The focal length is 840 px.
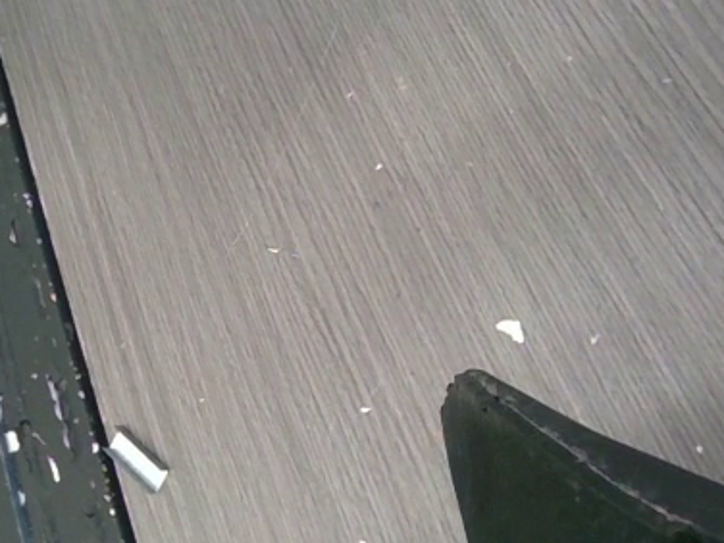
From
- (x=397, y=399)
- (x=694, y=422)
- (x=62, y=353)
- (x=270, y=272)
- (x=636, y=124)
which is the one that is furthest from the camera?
(x=62, y=353)

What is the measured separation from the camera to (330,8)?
0.36 m

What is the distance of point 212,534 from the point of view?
34.5cm

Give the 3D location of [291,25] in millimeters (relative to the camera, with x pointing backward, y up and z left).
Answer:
(-365, 107, 32)

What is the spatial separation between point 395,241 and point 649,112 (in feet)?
0.32

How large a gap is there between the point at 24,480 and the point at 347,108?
0.24 meters

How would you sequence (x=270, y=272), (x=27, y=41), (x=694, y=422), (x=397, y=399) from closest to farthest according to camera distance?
(x=694, y=422) < (x=397, y=399) < (x=270, y=272) < (x=27, y=41)

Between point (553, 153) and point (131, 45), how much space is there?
0.719 feet

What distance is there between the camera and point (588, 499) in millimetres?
99

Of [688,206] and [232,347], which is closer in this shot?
[688,206]

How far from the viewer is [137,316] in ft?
1.25

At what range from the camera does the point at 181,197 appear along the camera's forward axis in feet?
1.24

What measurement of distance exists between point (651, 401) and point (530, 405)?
170 mm

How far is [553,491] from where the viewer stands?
0.352ft

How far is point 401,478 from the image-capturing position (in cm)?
31.3

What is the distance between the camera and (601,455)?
106mm

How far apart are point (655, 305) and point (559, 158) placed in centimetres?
6.0

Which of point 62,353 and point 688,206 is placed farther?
point 62,353

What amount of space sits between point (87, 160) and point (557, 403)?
25.5 centimetres

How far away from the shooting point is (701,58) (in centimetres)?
29.1

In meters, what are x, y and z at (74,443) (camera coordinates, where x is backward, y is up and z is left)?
(-0.387, -0.084, 0.140)

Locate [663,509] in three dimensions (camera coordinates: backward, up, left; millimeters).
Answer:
(-89, -24, -29)
